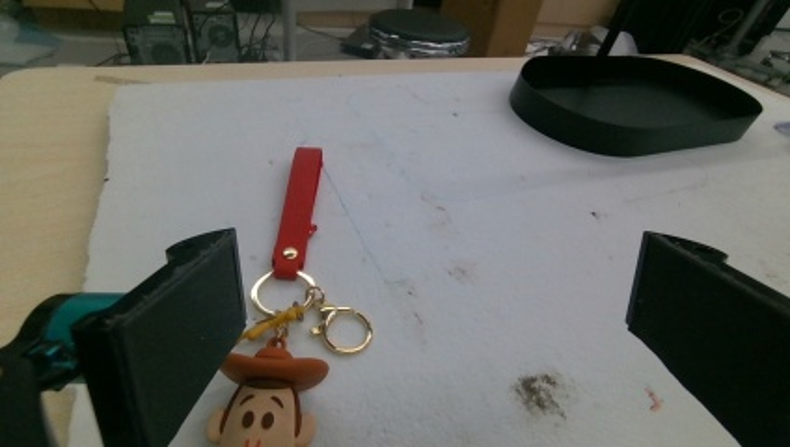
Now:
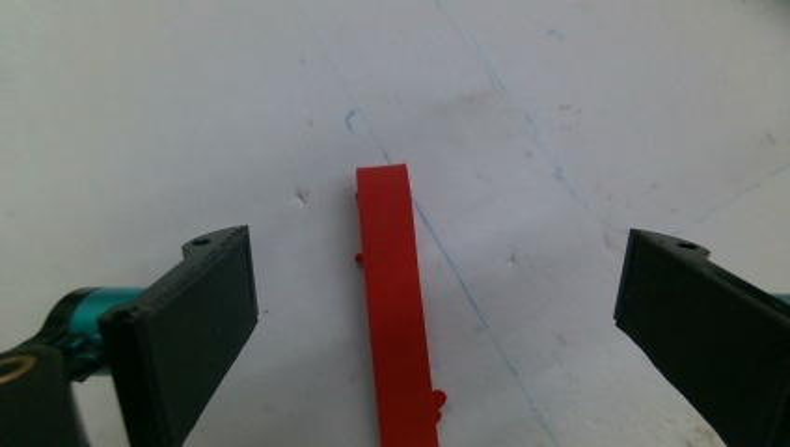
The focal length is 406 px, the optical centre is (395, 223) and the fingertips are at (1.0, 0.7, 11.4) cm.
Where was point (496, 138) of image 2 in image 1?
[373, 158]
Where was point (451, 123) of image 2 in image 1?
[353, 150]
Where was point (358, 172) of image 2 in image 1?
[297, 148]
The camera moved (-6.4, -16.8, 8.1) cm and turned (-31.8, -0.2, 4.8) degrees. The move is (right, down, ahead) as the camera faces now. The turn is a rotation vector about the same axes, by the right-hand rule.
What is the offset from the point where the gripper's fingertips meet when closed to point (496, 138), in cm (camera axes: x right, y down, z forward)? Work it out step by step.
Match in image 1: (373, 158)
Lens distortion: small
Without the rotation = (373, 158) rotated by (31.8, 0.2, -4.8) degrees = (349, -125)
Parallax in y = -125 - 138 = -263 px
Pixels from centre = -125 - 223 = -348 px
Depth = (focal length * move down - pixels from centre * move ahead) / parallax = (406 * (-16.8) - (-348) * 8.1) / (-263) = (-6820.8 - (-2818.8)) / (-263) = -4002 / (-263) = 15.2 cm
Right of the camera = (x - centre x) * depth / focal length = (496 - 395) * 15.2 / 406 = 3.8 cm
Down from the camera = (y - centre y) * depth / focal length = (138 - 223) * 15.2 / 406 = -3.2 cm
Offset = (right, down, depth) - fingertips = (3.8, -3.2, 15.2) - (1.0, 0.7, 11.4) = (2.8, -3.9, 3.8) cm
Between the fingers? no
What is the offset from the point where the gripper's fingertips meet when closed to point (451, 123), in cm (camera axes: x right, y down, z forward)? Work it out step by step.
Match in image 1: (353, 150)
Lens distortion: small
Without the rotation = (353, 150) rotated by (31.8, 0.2, -4.8) degrees = (322, -136)
Parallax in y = -136 - 123 = -259 px
Pixels from centre = -136 - 223 = -359 px
Depth = (focal length * move down - pixels from centre * move ahead) / parallax = (406 * (-16.8) - (-359) * 8.1) / (-259) = (-6820.8 - (-2907.9)) / (-259) = -3912.9 / (-259) = 15.1 cm
Right of the camera = (x - centre x) * depth / focal length = (451 - 395) * 15.1 / 406 = 2.1 cm
Down from the camera = (y - centre y) * depth / focal length = (123 - 223) * 15.1 / 406 = -3.7 cm
Offset = (right, down, depth) - fingertips = (2.1, -3.7, 15.1) - (1.0, 0.7, 11.4) = (1.1, -4.4, 3.7) cm
Between the fingers? no
